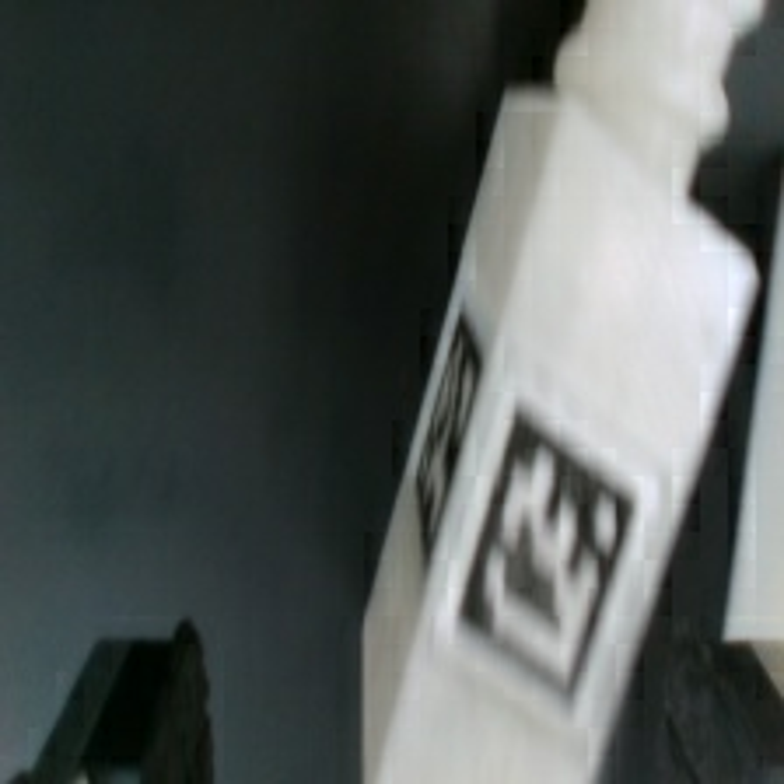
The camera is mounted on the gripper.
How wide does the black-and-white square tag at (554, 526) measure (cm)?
1.9 cm
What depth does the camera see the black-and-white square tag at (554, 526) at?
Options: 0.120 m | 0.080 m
0.080 m
